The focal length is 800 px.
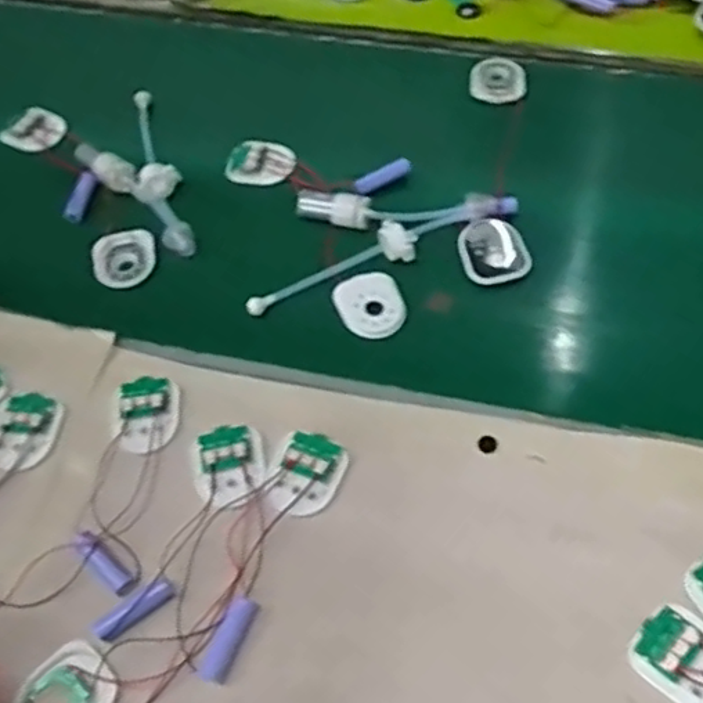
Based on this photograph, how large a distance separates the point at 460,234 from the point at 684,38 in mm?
353

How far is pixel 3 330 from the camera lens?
0.63m

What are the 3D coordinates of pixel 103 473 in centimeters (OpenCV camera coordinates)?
(-17.0, 8.4, 54.9)

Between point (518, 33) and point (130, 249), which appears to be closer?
point (130, 249)

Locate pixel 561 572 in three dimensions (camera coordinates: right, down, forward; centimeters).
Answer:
(13.1, 13.7, 49.7)

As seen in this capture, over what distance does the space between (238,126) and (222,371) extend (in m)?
0.36

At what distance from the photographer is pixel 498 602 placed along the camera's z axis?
49.2 centimetres

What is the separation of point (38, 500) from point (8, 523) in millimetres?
23

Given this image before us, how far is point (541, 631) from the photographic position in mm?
482

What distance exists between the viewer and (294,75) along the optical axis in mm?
870

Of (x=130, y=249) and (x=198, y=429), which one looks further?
(x=130, y=249)

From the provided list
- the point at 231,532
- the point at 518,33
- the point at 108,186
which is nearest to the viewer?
the point at 231,532

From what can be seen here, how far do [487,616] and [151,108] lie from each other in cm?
56.0

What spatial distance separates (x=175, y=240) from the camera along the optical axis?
2.220 ft

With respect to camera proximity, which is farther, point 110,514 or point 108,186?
point 108,186

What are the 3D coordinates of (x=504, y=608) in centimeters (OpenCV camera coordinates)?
(9.4, 15.8, 49.1)

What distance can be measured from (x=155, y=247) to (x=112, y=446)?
0.652 feet

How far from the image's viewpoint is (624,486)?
518 millimetres

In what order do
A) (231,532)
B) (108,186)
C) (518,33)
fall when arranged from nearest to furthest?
(231,532) < (108,186) < (518,33)

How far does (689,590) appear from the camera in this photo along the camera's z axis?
481 mm

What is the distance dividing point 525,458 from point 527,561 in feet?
0.23

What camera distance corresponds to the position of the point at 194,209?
0.72 m

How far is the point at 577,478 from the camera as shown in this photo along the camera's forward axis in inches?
20.68
